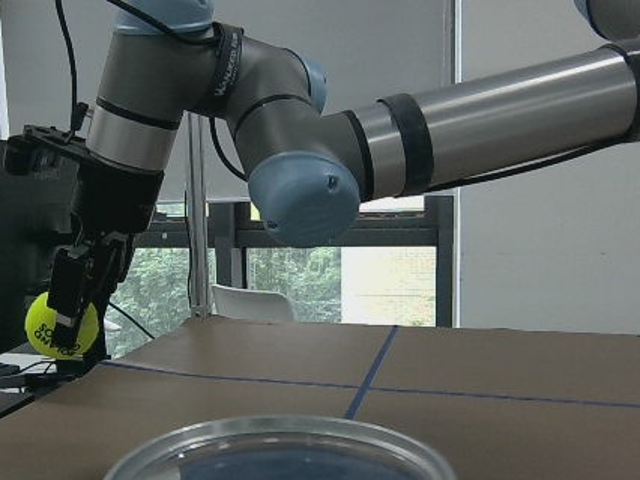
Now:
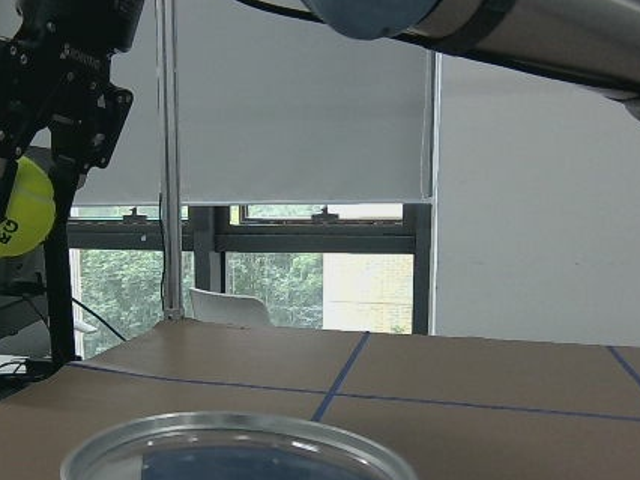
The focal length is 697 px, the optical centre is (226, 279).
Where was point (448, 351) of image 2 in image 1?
[478, 343]
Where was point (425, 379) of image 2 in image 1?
[457, 372]
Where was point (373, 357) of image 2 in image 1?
[402, 351]
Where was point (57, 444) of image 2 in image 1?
[96, 442]
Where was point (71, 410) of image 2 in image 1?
[107, 408]
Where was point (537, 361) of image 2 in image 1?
[568, 352]
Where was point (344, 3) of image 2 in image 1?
moved
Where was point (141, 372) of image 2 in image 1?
[173, 369]
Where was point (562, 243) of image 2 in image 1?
[588, 231]
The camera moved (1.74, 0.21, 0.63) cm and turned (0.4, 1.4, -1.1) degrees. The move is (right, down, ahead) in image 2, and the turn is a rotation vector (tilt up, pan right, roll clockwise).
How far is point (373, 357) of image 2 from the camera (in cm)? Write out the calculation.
In image 1: (402, 351)
Lens distortion: small
With the camera's turn undone = (402, 351) rotated by (-0.4, -1.4, 1.1) degrees = (383, 359)
Parallax in x = 383 - 373 = 10 px
Pixels from centre = 383 - 226 = 157 px
Depth = (focal length * move right - pixels from centre * move ahead) / parallax = (697 * 1.74 - 157 * 0.63) / 10 = (1212.78 - 98.91) / 10 = 1113.87 / 10 = 111.4 cm
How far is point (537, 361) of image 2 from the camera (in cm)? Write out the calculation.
In image 1: (568, 352)
Lens distortion: small
With the camera's turn undone = (568, 352) rotated by (-0.4, -1.4, 1.1) degrees = (546, 362)
Parallax in x = 546 - 537 = 9 px, too small to triangulate
Estimated depth: about 107.2 cm
